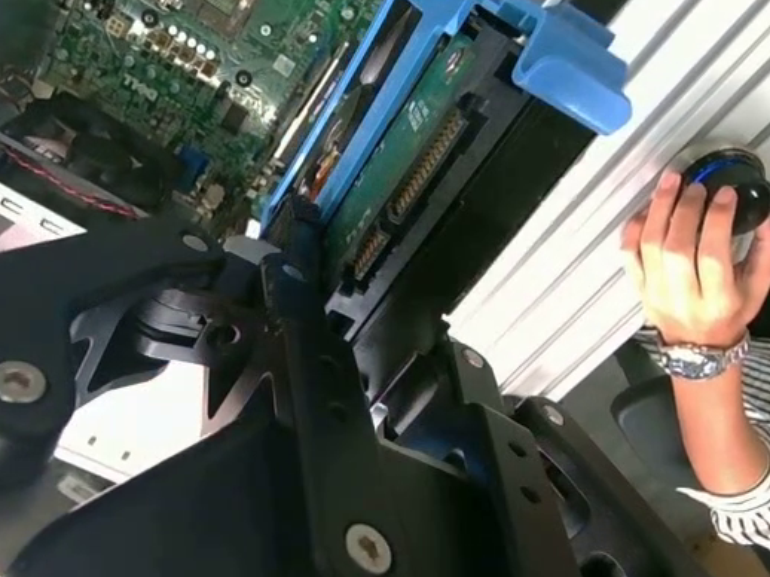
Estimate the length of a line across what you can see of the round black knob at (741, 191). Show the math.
Real size ≈ 6.0 cm
Opposite edges: (707, 156), (766, 217)
Size in pixels = √((766 - 707)² + (217 - 156)²) = 85 px
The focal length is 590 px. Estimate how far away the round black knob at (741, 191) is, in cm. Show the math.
Depth = focal length · real size / size in pixels = 590 · 6.0 / 85 = 41.6 cm
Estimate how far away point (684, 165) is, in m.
0.447
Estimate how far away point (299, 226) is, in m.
0.148
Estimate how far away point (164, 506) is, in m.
0.065
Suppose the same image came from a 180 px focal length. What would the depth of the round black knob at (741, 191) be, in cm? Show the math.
Depth = focal length · real size / size in pixels = 180 · 6.0 / 85 = 12.7 cm
